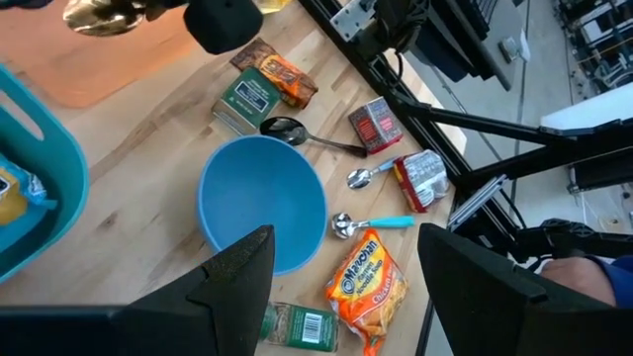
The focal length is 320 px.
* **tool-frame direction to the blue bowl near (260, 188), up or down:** down
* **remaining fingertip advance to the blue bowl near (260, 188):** 27.4 cm
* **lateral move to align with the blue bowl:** 8.4 cm left
